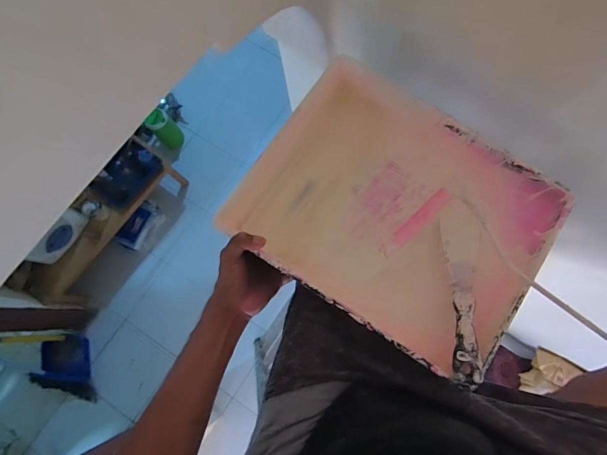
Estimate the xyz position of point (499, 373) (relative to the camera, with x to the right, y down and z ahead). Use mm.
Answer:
(824, 615, 1430)

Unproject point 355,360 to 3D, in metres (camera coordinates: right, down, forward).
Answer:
(0.061, 0.153, 0.409)

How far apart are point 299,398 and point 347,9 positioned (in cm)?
51.9

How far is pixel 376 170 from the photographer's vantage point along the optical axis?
1.597ft

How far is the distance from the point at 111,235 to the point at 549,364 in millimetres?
2415

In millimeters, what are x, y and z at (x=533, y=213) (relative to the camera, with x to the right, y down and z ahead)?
(296, -18, 436)

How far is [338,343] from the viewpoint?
1.373ft

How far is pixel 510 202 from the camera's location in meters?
0.439

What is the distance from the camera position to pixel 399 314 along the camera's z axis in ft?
1.393

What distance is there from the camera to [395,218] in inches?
18.41

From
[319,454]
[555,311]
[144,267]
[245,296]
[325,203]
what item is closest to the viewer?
[319,454]

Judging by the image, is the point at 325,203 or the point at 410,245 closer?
the point at 410,245

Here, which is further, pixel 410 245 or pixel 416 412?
pixel 410 245

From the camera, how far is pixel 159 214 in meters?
2.627

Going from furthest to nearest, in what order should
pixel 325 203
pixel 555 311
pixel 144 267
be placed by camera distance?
pixel 144 267
pixel 555 311
pixel 325 203

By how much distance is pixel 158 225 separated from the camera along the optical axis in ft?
8.632

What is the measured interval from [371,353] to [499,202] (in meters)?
0.251

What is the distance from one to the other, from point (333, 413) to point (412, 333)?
0.412 ft

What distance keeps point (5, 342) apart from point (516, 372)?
8.657 feet

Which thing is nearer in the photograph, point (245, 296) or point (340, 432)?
point (340, 432)

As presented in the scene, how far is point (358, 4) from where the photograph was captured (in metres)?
0.499

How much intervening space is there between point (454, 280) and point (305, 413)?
0.742 ft

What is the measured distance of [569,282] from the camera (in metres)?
1.110
